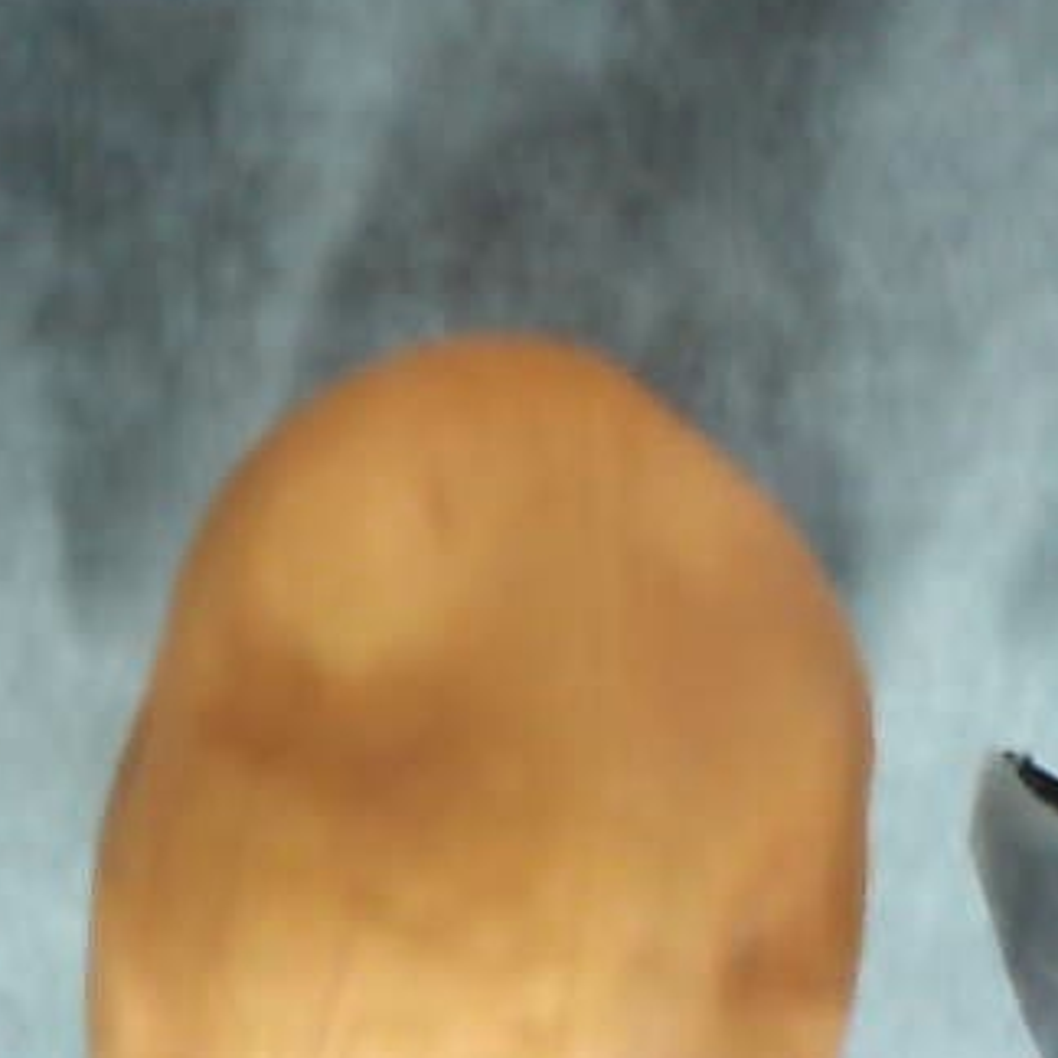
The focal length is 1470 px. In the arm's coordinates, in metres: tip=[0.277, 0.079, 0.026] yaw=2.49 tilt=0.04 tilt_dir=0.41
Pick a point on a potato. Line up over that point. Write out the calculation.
Potato: pixel (481, 814)
Spot straight below the gripper: (495, 782)
Offset right in the picture ≈ -0.001 m
Offset up in the picture ≈ 0.022 m (as if seen from straight overhead; perspective puts the point's pixel below the landing spot)
Picture right, in the arm's axes = (cos(yaw), sin(yaw)) = (cos(2.49), sin(2.49)) = (-0.795, 0.606)
Picture up, in the arm's axes = (-sin(yaw), cos(yaw)) = (-0.606, -0.795)
Move = offset right × picture right + offset up × picture up = -0.001 × (-0.795, 0.606) + 0.022 × (-0.606, -0.795) = (-0.013, -0.018) m
Target = tip + move = (0.277, 0.079) + (-0.013, -0.018) = (0.264, 0.061) m
Distance to move = √((-0.013)² + (-0.018)²) = 0.022 m
Lined up before moving (within 0.02 m)? 0.022 ≥ 0.02, so no
